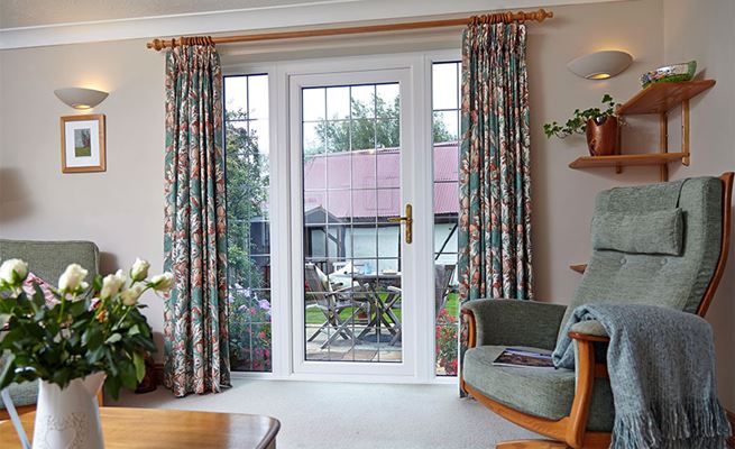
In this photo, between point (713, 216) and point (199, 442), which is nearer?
point (199, 442)

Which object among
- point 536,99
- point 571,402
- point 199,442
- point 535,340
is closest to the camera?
point 199,442

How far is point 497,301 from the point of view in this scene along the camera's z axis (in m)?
2.31

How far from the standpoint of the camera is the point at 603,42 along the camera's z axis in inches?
109

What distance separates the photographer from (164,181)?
10.2 feet

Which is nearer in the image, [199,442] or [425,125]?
[199,442]

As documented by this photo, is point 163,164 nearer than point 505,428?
No

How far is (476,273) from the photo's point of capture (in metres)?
2.73

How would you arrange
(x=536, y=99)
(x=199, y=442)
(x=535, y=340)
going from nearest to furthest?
1. (x=199, y=442)
2. (x=535, y=340)
3. (x=536, y=99)

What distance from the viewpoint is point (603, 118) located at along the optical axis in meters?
2.61

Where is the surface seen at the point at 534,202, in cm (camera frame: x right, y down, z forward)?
(95, -12, 282)

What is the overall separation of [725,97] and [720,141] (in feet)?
0.63

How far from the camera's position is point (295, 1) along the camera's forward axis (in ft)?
9.57

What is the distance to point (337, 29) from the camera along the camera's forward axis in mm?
2902

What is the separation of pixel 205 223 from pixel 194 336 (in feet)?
2.17

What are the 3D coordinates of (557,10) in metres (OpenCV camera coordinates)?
(1.07, -1.20, 2.80)

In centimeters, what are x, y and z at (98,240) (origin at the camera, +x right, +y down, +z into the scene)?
(-175, 11, 324)

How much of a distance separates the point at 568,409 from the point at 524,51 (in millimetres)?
1947

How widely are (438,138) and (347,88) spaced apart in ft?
2.19

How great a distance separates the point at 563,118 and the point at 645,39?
0.60 m

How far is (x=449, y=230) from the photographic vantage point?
10.0 ft

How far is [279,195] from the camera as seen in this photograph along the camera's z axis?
3.18m

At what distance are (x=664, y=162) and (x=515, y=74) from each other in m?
0.93
